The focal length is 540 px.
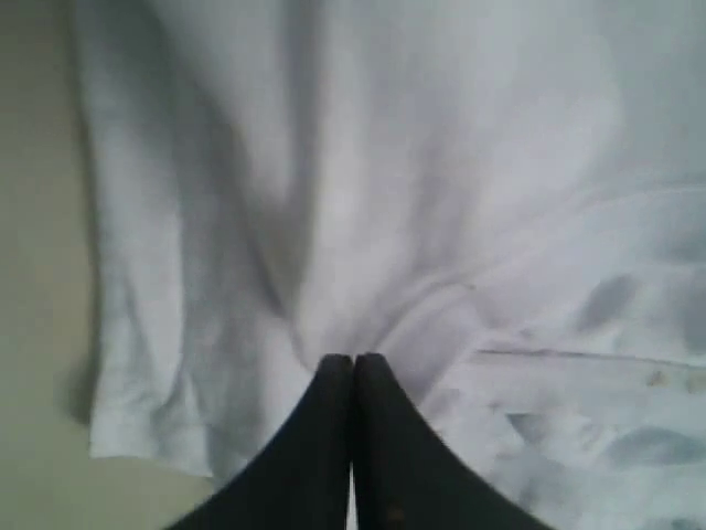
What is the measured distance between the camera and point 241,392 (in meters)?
0.19

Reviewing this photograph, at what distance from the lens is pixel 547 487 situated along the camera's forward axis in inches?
7.91

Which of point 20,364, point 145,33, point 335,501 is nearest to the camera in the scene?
point 335,501

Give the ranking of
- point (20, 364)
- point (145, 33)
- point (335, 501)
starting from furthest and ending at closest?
point (20, 364) > point (145, 33) > point (335, 501)

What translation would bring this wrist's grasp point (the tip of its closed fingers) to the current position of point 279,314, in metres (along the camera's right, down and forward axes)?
(-0.023, -0.010, 0.053)

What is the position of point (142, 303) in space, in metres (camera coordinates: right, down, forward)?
(-0.070, 0.019, 0.184)

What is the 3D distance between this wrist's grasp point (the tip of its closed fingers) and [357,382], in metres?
0.02

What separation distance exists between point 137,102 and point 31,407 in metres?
0.13

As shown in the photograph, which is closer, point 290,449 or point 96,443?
point 290,449

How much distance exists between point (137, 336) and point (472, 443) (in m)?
0.12

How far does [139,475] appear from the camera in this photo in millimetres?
215

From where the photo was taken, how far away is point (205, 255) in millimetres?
176

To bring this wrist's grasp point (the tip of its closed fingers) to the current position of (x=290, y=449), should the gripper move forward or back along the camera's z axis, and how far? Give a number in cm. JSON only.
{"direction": "back", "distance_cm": 4.1}

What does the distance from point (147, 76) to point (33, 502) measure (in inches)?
7.14

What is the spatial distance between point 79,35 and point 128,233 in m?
0.06

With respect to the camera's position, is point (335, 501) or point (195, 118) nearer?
point (335, 501)

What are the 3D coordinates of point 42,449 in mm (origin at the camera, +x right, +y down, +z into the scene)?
(-120, 79, 213)

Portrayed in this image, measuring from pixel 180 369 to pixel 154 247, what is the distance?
46 millimetres

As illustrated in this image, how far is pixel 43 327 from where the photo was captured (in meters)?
0.19

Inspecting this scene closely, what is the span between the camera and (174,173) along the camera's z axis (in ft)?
0.55

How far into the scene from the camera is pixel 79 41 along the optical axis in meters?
0.15

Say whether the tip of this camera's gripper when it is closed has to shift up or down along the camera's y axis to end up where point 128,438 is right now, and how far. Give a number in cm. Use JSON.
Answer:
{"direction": "down", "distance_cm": 3.9}

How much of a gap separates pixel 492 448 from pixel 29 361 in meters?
0.17

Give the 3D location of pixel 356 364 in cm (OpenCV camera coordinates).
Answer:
(0.1, 2.4, 11.0)

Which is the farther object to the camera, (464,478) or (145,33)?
(145,33)

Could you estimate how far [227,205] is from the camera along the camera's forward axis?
0.17 metres

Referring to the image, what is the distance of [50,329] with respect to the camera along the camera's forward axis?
0.631 feet
